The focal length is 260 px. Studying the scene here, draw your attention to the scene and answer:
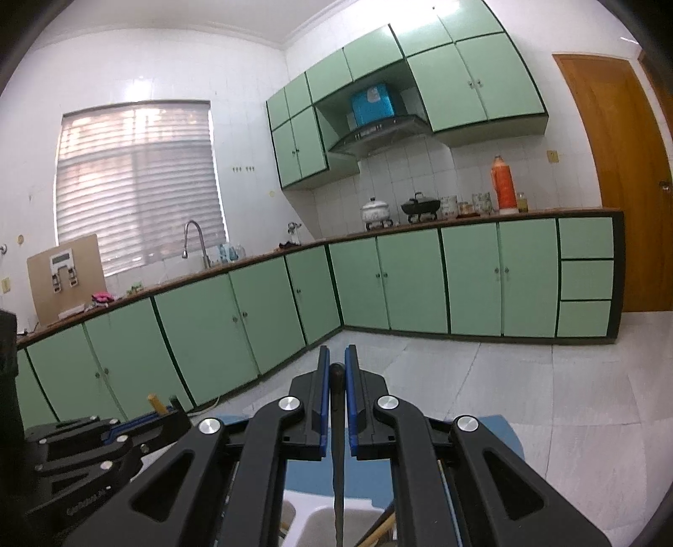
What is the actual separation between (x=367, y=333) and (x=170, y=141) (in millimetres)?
2293

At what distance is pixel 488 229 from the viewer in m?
1.242

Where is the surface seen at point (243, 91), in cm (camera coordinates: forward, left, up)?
(196.9, 96.2, 201.9)

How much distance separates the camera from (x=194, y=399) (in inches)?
48.86

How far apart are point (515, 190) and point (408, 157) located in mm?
924

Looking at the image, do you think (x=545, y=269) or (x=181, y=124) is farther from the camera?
(x=181, y=124)

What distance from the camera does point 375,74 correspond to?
142.5 centimetres

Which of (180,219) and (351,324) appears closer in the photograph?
(180,219)

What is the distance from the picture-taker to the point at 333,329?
2.126 metres

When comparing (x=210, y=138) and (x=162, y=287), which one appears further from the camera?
(x=210, y=138)

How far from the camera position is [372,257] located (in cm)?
182.5

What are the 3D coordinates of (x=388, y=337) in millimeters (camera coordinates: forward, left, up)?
(1904, -392, -379)

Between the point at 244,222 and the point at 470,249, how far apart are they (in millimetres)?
1771

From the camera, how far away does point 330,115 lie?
6.516 feet

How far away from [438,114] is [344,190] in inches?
51.74

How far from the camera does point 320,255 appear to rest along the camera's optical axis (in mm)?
2039

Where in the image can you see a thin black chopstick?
(337, 463)

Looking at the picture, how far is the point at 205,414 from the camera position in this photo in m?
1.251
